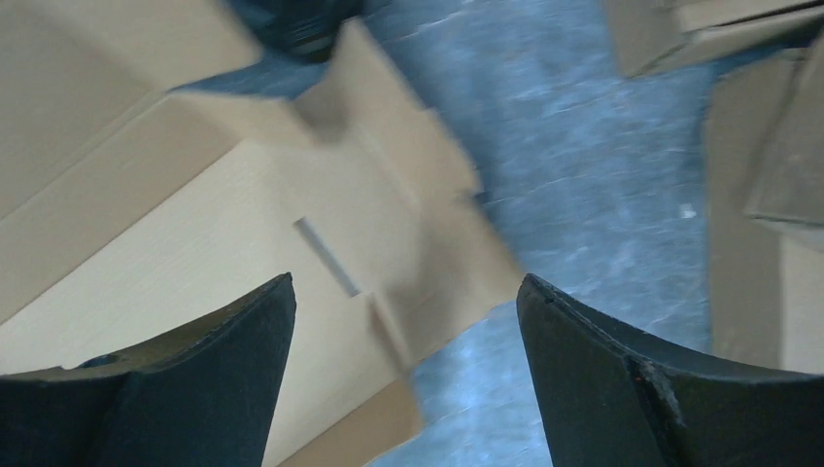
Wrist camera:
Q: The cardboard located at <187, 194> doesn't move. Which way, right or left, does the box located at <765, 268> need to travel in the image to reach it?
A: Left.
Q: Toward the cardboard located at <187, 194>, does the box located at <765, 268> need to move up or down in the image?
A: Up.
